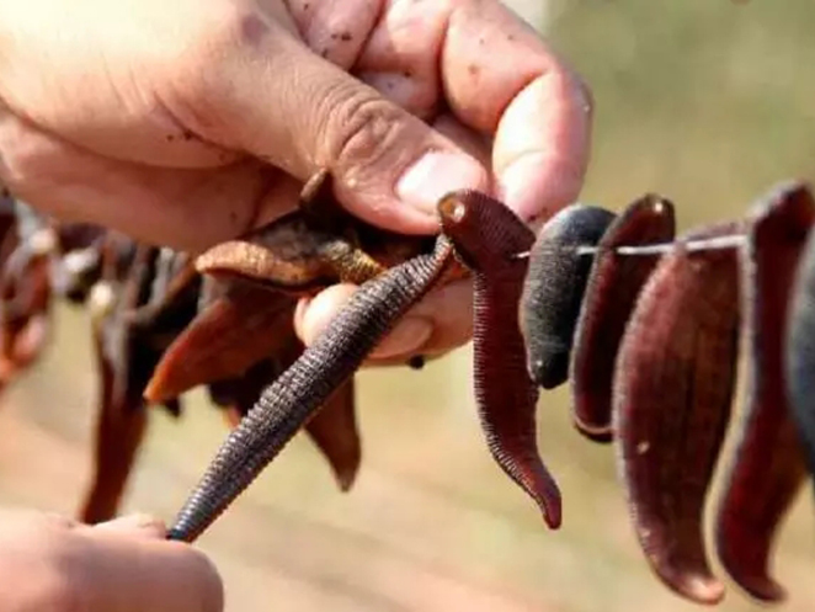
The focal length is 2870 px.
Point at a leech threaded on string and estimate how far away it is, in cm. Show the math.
Pixel: (307, 387)
Opposite edges: (169, 537), (442, 239)
Size in the image = sqrt((442 - 169)^2 + (537 - 239)^2) = 404 px
Physical size ≈ 8.0 cm
Distance from the camera = focal length * physical size / size in the image = 2870 * 8.0 / 404 = 56.8 cm
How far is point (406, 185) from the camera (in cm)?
63.1
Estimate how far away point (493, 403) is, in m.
0.55
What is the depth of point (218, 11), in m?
0.66
